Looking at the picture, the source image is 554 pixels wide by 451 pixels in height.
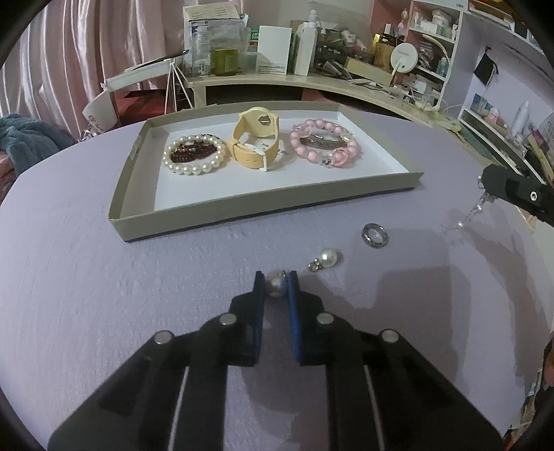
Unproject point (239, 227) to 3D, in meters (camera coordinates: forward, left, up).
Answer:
(0.158, 0.027, 0.000)

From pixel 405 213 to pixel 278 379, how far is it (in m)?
0.184

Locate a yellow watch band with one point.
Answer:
[256, 138]

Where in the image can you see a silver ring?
(375, 235)

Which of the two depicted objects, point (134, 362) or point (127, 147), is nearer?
point (134, 362)

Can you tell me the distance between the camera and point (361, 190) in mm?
180

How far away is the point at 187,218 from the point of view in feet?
0.462

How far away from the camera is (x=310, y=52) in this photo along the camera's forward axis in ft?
1.846

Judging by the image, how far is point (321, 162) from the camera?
215mm

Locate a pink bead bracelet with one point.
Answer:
[323,142]

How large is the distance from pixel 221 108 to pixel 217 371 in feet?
0.973

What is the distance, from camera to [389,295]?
0.131m

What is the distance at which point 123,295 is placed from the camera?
0.113 metres

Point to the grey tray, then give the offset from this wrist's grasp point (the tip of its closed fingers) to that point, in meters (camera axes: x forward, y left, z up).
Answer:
(242, 215), offset (0.028, 0.025, 0.043)

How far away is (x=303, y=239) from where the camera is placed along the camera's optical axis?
156mm

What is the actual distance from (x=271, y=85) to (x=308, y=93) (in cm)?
13.3

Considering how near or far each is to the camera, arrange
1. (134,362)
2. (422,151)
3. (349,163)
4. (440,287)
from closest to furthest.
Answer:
(134,362)
(440,287)
(349,163)
(422,151)

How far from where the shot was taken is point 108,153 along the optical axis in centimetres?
22.1

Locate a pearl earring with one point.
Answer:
[276,287]

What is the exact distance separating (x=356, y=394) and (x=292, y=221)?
0.133 m

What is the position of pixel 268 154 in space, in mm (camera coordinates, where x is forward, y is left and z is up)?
(193, 7, 68)

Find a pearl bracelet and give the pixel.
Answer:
(194, 154)

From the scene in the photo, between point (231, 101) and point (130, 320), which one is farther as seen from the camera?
point (231, 101)
